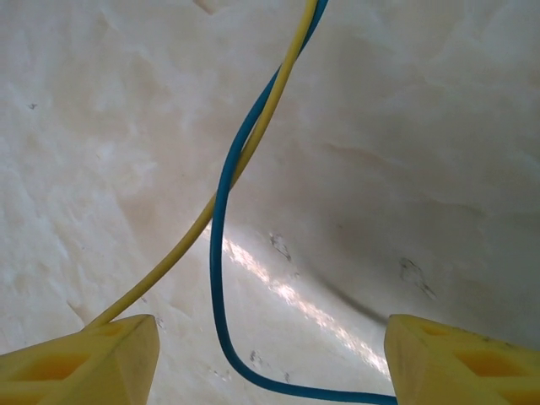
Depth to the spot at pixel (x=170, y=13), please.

153 mm.

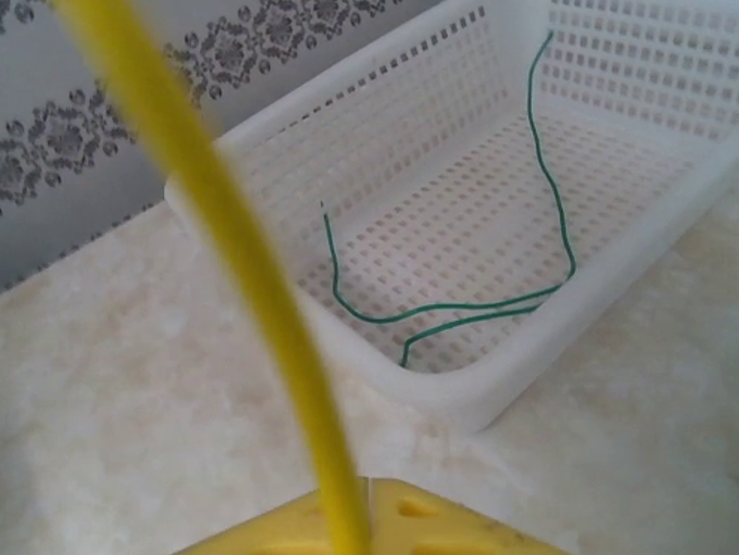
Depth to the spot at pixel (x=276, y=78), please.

635 mm.

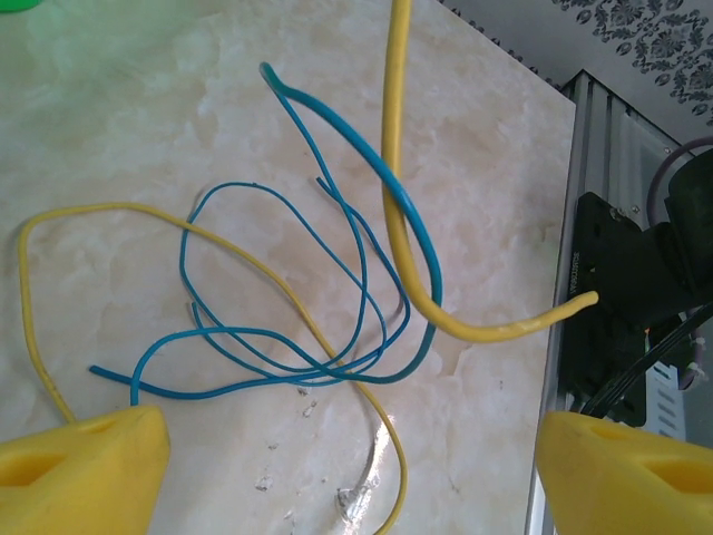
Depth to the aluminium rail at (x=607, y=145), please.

464 mm.

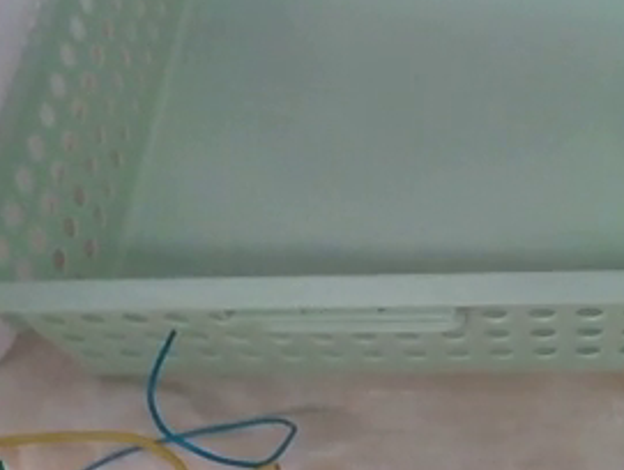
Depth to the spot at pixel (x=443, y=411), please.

321 mm.

